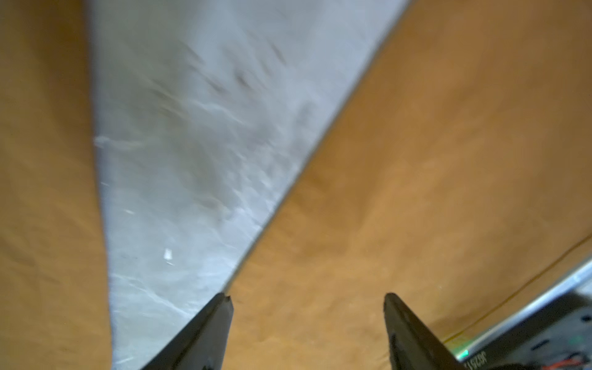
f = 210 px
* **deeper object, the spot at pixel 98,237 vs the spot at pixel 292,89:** The spot at pixel 98,237.
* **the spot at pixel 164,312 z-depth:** 6.1 inches.
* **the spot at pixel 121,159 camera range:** 4.1 inches.
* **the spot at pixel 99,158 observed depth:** 3.9 inches.
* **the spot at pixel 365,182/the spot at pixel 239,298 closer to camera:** The spot at pixel 365,182.
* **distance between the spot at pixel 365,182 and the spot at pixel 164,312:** 6.6 inches.
